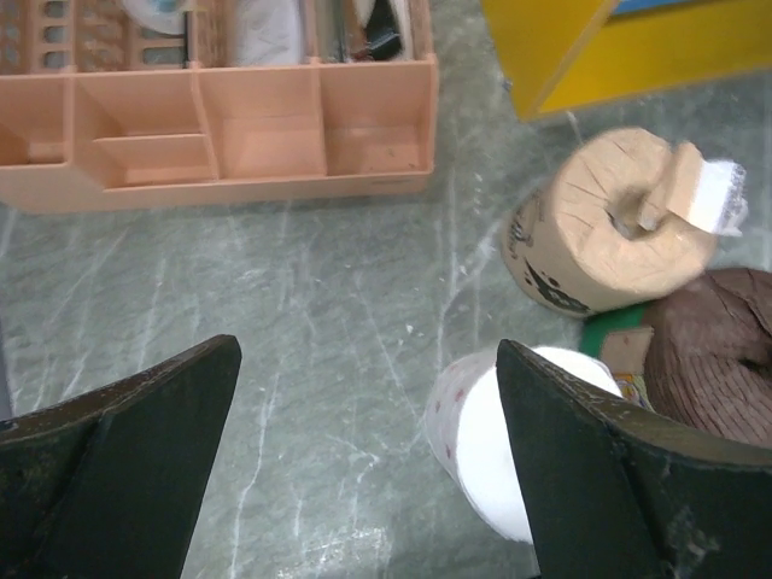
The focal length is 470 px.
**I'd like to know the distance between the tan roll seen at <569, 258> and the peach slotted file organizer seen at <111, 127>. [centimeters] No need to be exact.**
roughly 35 cm

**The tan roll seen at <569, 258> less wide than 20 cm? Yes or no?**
yes

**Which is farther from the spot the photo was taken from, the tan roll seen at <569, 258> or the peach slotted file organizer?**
the peach slotted file organizer

